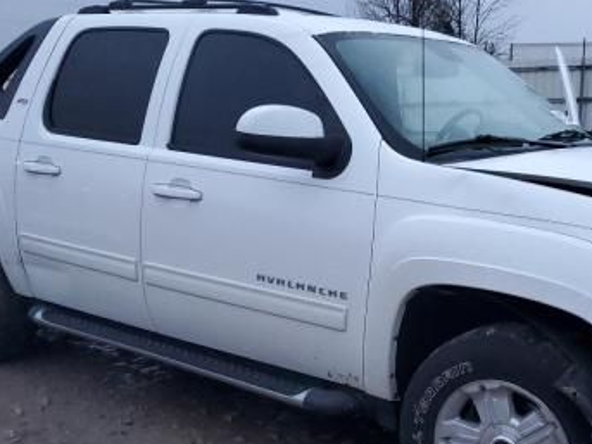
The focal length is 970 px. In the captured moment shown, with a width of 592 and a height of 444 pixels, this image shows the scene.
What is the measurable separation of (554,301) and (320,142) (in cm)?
107

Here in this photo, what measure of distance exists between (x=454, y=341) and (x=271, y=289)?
2.65 ft

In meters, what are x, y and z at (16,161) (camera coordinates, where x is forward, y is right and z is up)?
(4.97, -1.37, 0.29)

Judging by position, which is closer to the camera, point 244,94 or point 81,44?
point 244,94

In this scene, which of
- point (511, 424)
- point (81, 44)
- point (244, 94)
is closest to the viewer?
point (511, 424)

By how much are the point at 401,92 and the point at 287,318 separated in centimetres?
100

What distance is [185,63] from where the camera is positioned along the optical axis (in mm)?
4353

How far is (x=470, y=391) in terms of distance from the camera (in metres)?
3.29

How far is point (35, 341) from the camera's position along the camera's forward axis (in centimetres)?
600

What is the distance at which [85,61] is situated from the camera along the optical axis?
16.0 ft

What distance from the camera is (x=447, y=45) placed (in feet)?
15.0

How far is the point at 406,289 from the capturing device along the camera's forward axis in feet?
11.0

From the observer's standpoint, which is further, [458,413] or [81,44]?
[81,44]

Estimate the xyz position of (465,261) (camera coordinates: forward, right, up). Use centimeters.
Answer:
(318, 56, -13)

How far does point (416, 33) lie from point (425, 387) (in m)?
1.85

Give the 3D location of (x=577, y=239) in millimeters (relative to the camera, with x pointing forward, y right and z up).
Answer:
(2959, 870, -51)

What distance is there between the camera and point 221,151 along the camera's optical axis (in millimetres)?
4085

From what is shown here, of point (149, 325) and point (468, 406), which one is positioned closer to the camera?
point (468, 406)

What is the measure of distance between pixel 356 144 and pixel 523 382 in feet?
3.57

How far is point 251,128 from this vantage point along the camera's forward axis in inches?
139

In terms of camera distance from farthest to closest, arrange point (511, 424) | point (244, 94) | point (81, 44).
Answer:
point (81, 44) > point (244, 94) > point (511, 424)

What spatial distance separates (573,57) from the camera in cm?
2466

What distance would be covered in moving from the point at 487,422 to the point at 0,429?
97.9 inches
